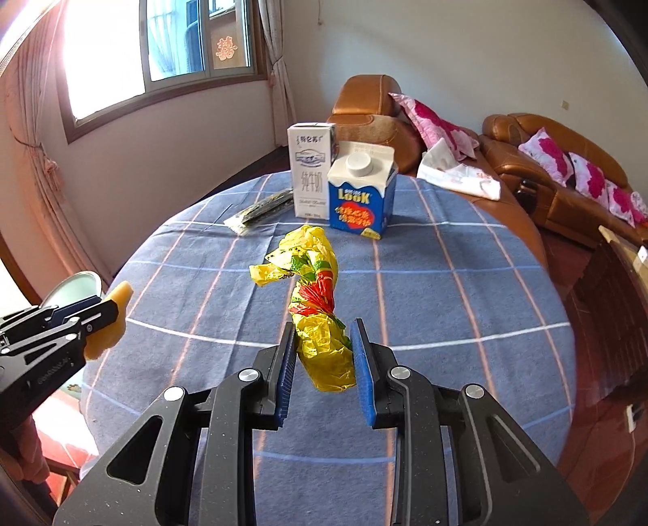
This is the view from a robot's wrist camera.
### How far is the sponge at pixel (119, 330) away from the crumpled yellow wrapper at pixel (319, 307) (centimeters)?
16.5 cm

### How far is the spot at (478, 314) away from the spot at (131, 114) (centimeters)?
158.6 cm

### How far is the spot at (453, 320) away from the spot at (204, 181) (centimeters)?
180.4 cm

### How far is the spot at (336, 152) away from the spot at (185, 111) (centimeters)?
153.7 cm

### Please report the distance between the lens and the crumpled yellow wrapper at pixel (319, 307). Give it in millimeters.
129 mm

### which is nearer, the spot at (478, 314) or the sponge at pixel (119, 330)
the sponge at pixel (119, 330)

